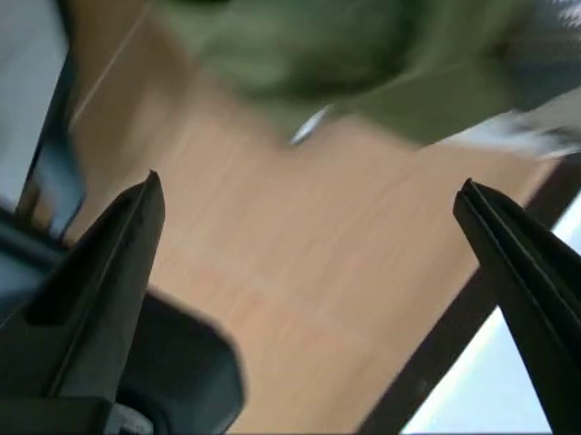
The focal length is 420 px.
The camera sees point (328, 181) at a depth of 73.3 cm.
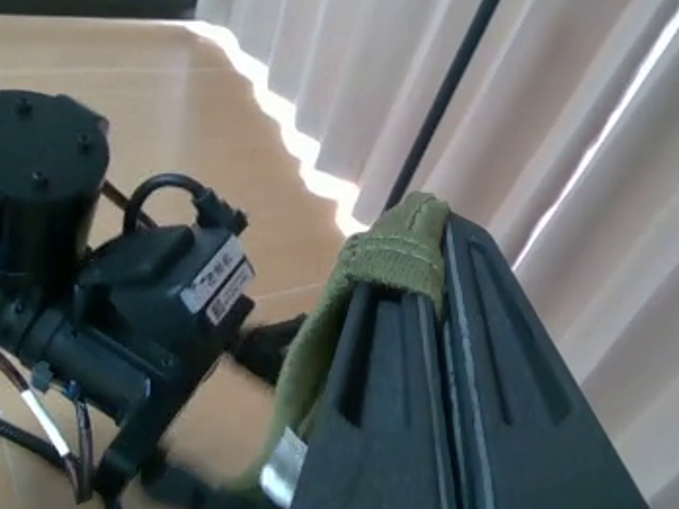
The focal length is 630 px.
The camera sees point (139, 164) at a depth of 146.9 cm.
